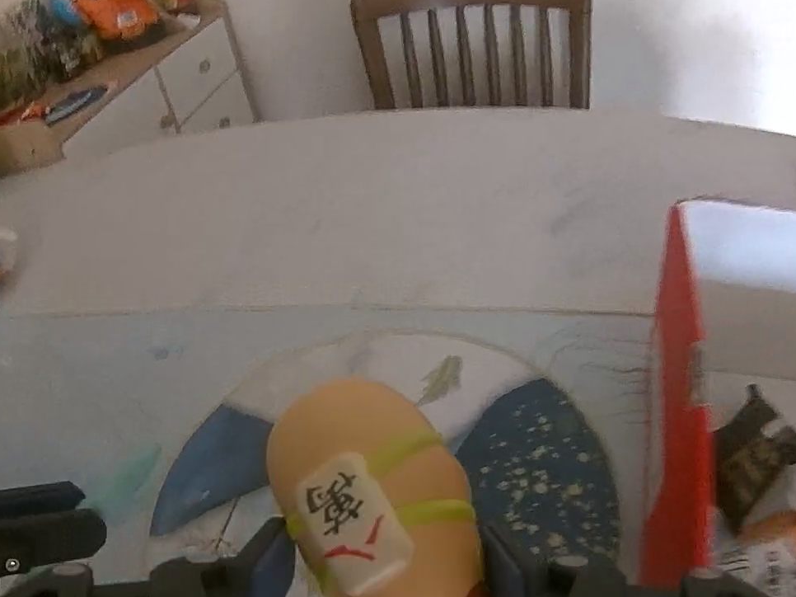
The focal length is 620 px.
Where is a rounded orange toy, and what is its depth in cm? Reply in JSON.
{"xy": [369, 486], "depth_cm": 12.5}
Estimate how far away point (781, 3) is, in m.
0.832
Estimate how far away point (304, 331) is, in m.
0.397
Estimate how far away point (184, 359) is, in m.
0.401
